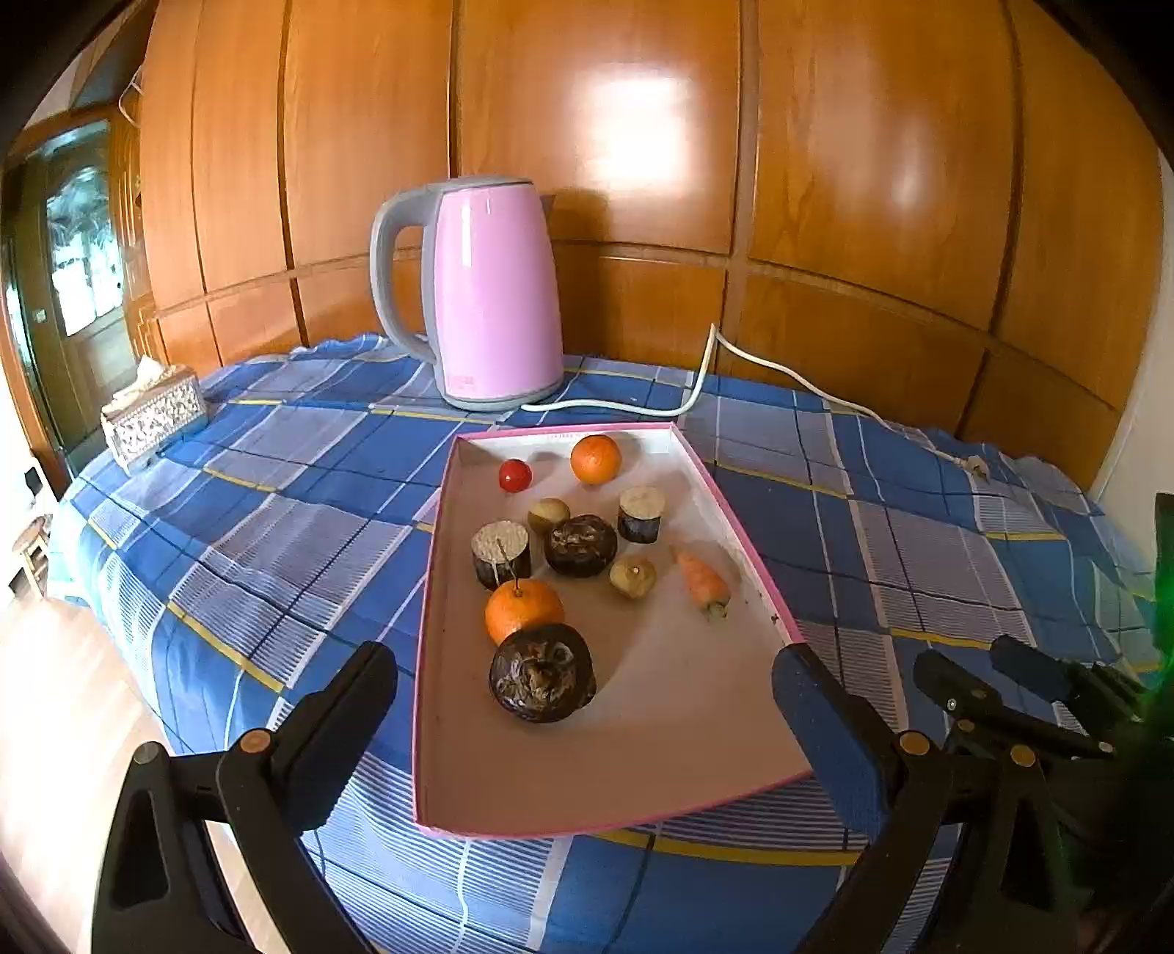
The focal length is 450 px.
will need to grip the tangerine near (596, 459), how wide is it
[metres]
0.039
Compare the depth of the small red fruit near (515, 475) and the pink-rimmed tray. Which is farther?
small red fruit
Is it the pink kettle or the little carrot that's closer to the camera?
little carrot
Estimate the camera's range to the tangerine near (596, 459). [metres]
0.337
